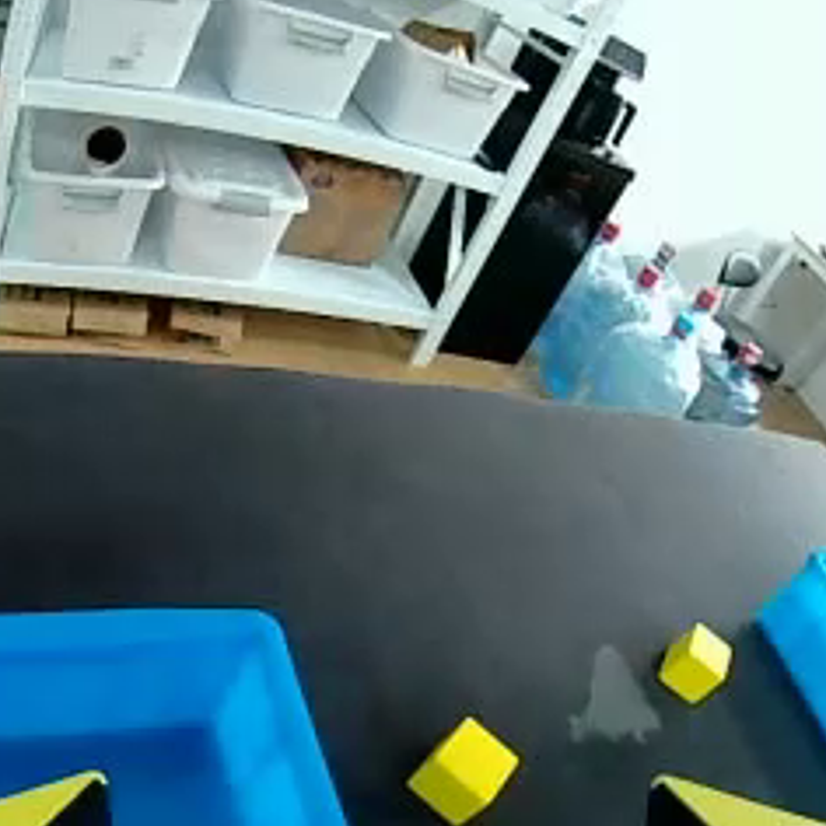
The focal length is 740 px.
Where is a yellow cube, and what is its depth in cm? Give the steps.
Pixel: (470, 764)
Endpoints: (434, 806), (496, 739)
Span in the image = √((496 − 434)² + (806 − 739)²) = 91 px
Actual span ≈ 3.9 cm
Distance from the camera = focal length × actual span / span in the image = 740 × 3.9 / 91 = 31.7 cm
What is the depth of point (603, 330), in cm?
182.2
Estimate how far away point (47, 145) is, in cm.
118.6
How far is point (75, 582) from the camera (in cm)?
30.7
